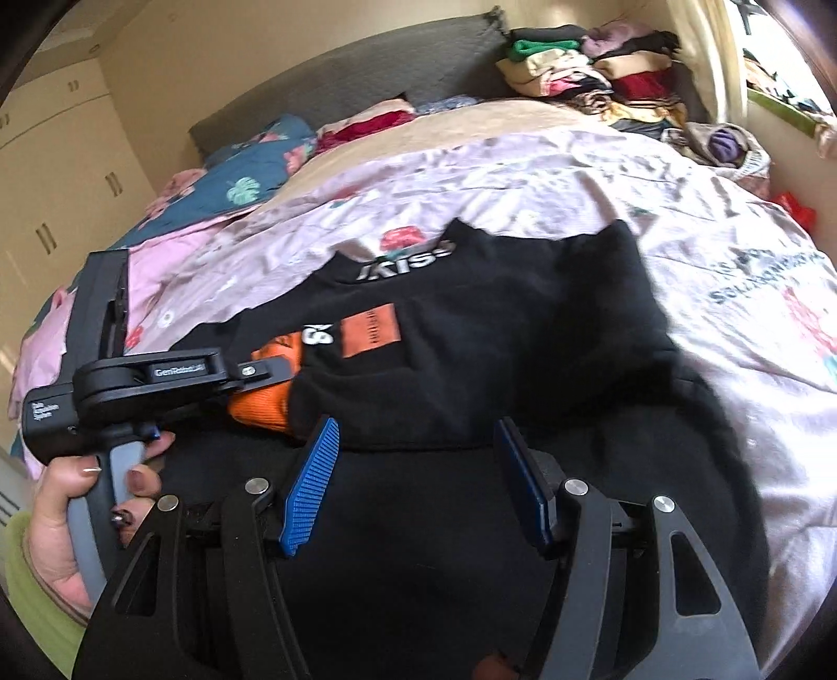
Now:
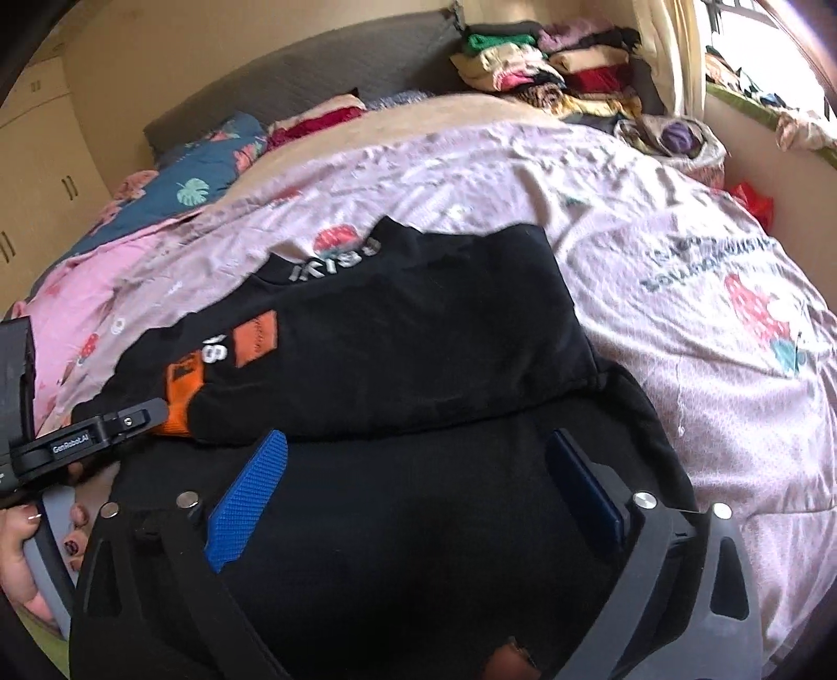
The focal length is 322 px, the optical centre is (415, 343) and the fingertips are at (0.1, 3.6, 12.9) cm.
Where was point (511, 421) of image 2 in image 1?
[599, 426]
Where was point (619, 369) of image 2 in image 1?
[697, 378]
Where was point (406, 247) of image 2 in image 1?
[480, 249]
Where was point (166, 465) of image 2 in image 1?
[231, 462]
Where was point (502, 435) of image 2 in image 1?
[588, 445]
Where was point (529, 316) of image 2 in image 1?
[613, 321]
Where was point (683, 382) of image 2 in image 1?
[752, 395]
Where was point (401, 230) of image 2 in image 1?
[473, 233]
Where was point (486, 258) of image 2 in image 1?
[563, 261]
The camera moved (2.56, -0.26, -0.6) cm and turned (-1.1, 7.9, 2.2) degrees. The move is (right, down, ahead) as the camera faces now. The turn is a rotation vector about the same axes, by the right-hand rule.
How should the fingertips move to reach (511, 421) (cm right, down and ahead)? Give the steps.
Match in image 1: (599, 426)
Lens distortion: too large to triangulate
Estimated depth ≈ 16.2 cm
Right of the camera ≈ 5.1 cm
Down from the camera ≈ 4.2 cm
Offset = (right, down, depth) - fingertips = (5.1, 4.2, 16.2) - (0.1, 3.6, 12.9) = (5.0, 0.6, 3.3) cm
Would closing now pinch that exact spot? no
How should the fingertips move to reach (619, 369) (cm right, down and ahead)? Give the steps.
Match in image 1: (697, 378)
Lens distortion: too large to triangulate
Estimated depth ≈ 15.2 cm
Right of the camera ≈ 11.3 cm
Down from the camera ≈ 1.4 cm
Offset = (right, down, depth) - fingertips = (11.3, 1.4, 15.2) - (0.1, 3.6, 12.9) = (11.2, -2.2, 2.3) cm
Would closing now pinch that exact spot? no
